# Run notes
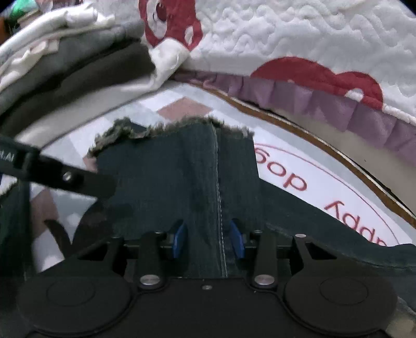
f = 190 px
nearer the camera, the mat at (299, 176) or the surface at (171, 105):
the mat at (299, 176)
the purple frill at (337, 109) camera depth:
191 mm
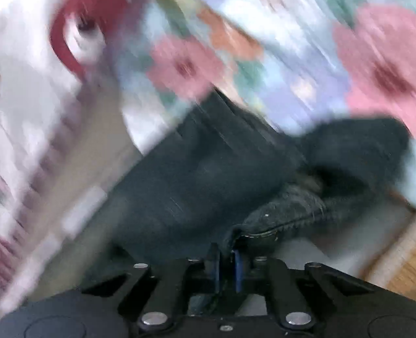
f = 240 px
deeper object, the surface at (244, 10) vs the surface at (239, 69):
the surface at (239, 69)
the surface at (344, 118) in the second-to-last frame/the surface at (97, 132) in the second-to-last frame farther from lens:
the surface at (97, 132) in the second-to-last frame
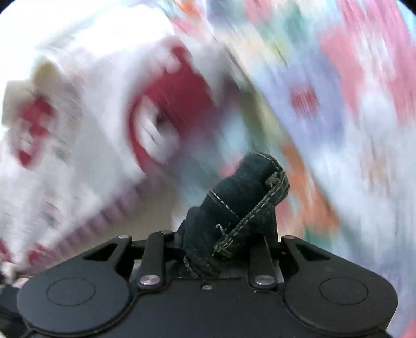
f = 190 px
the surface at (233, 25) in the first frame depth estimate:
217 mm
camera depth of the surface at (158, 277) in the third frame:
58 mm
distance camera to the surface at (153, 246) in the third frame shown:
81 mm
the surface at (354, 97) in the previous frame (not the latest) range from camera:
213 mm
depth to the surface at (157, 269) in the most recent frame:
63 mm
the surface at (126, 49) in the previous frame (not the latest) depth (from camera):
423 mm
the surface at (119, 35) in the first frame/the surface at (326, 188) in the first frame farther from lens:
the surface at (119, 35) in the first frame
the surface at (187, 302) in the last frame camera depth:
48 mm
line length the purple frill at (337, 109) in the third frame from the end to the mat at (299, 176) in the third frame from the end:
106 mm
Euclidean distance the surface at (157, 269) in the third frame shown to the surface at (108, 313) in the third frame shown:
27 mm
